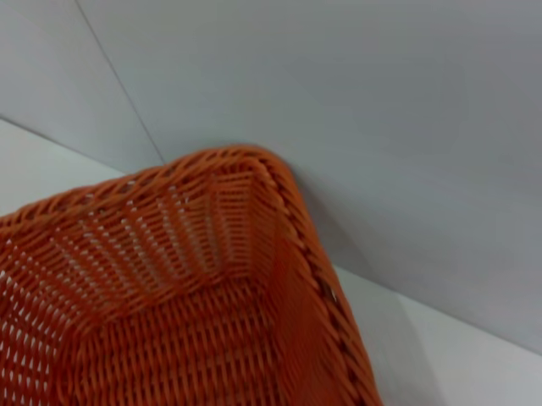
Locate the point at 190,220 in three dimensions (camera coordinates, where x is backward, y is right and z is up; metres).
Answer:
(-0.312, -0.052, -0.010)

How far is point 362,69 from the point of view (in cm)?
19.1

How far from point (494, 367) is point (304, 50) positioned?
0.198 metres

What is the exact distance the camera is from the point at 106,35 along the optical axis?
28.4cm

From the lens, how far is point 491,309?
0.270 metres

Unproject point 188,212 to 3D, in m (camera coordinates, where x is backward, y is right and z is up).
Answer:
(-0.308, -0.053, -0.005)

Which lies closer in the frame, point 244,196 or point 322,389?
point 322,389

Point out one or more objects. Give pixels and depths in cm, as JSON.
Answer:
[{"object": "basket", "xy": [169, 228], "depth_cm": 31.4}]

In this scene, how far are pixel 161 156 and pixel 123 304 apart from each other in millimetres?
106

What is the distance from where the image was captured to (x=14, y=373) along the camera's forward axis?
301mm

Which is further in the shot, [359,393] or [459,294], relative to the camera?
[459,294]

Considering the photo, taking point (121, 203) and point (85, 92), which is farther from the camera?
point (85, 92)

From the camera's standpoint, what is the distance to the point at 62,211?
0.296m

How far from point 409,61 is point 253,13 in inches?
2.53

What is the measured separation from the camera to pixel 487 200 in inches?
8.17

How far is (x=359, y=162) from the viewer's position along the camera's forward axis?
0.780 ft

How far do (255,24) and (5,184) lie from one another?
34.7 cm

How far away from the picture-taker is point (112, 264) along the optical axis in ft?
1.062
